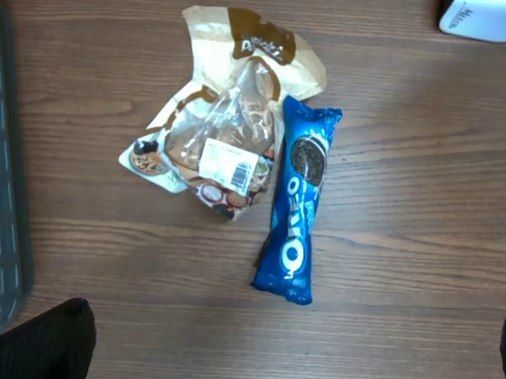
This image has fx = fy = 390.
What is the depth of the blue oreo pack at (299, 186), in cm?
37.4
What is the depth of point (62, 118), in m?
0.393
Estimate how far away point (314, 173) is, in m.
0.367
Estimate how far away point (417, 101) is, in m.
0.419
